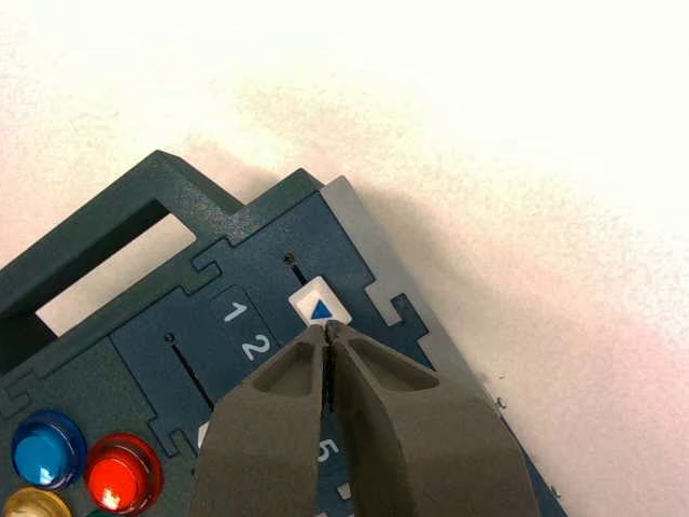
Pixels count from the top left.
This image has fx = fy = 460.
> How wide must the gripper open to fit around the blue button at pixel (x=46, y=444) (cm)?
2.8
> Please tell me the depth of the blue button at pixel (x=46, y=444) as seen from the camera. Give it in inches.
7.1
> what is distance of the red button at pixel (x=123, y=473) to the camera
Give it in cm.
17.3
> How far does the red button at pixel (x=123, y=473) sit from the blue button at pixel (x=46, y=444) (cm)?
3.4
